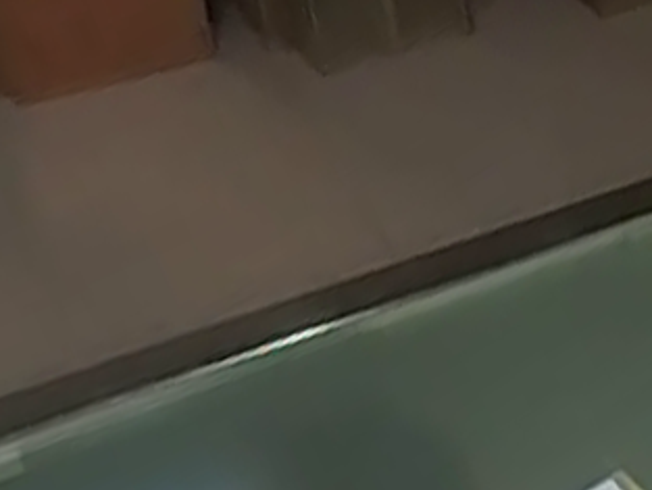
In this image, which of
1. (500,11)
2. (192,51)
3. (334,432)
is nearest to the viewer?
(334,432)

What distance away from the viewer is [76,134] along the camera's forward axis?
230.6 cm

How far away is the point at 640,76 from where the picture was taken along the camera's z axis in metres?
2.137

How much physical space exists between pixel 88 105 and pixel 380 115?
434 mm

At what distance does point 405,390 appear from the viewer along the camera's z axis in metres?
0.800

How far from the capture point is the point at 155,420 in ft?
2.538

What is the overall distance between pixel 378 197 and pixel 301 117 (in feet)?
0.546

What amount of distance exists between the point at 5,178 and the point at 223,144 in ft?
1.099

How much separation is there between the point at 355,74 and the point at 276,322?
144.0 centimetres

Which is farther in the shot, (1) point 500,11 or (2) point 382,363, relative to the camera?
(1) point 500,11

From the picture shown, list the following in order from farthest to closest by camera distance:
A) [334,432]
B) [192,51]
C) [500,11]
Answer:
[192,51] → [500,11] → [334,432]

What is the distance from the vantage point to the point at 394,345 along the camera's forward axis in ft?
2.632

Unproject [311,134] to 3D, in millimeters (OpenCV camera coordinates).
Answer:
(-21, -166, 2250)

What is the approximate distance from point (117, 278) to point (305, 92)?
433 millimetres

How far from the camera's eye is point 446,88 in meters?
2.188

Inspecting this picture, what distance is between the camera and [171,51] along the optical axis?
7.988 feet

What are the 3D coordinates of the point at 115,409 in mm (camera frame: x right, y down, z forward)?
(-104, 82, 771)

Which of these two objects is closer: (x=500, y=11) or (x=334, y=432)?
(x=334, y=432)

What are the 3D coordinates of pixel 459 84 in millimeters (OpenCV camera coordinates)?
(196, -237, 2185)

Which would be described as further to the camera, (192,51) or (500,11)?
(192,51)

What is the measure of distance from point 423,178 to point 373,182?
76 millimetres

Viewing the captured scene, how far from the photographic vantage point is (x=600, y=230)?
81.9cm

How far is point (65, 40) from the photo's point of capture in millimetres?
2370
